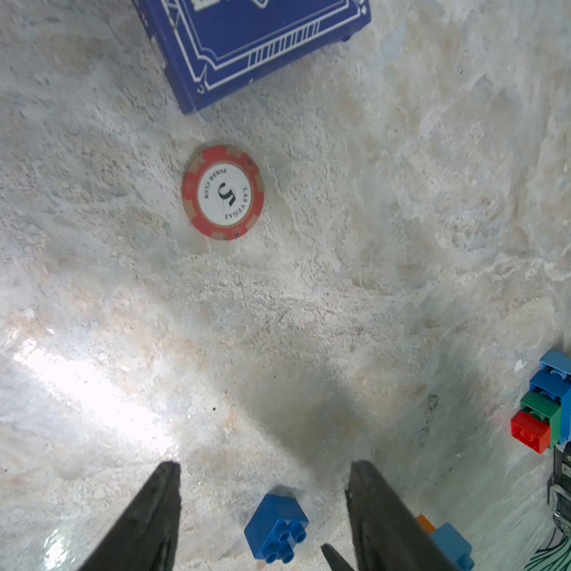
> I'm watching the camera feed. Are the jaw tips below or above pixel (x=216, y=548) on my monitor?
above
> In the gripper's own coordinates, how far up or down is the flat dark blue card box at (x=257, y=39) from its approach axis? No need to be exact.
11 cm up
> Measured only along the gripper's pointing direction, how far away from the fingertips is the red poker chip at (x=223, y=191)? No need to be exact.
approx. 9 cm
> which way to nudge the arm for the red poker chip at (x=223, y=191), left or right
left
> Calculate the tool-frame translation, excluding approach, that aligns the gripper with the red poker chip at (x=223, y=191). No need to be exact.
2 cm left, 6 cm up
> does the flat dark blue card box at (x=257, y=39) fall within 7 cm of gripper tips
no
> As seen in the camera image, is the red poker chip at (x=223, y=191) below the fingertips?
no
